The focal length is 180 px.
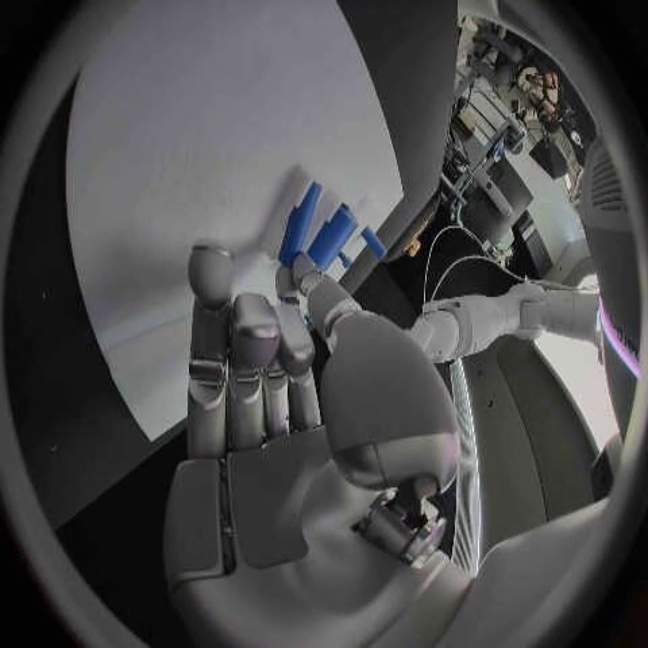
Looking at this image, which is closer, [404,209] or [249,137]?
[249,137]

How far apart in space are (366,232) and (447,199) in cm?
135.2

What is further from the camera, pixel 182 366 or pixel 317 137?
pixel 182 366

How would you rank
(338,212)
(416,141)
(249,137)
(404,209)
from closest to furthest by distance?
(249,137), (338,212), (416,141), (404,209)

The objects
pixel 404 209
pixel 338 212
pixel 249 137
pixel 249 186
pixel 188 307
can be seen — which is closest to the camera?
pixel 249 137

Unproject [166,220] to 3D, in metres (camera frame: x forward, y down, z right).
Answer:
(0.062, -0.038, -0.071)

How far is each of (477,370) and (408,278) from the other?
5.378ft

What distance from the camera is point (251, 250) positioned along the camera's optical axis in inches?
5.01

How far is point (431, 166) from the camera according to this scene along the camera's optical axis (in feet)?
0.927

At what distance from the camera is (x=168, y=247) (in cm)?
7.2

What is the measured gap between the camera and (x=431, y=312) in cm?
35.0

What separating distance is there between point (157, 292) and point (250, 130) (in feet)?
0.286

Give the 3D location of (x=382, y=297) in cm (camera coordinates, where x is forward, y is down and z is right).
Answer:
(224.9, -26.1, 82.8)

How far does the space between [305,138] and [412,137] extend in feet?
0.560

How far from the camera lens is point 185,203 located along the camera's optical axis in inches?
2.55

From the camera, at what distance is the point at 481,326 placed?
300mm

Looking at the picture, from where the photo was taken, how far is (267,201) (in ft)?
0.344

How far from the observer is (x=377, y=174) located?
17.2 centimetres

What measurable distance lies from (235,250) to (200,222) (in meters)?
0.036

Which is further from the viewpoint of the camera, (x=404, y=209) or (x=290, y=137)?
(x=404, y=209)

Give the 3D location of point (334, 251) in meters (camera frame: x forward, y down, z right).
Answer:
(0.154, -0.050, 0.014)

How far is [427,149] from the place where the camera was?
209 mm
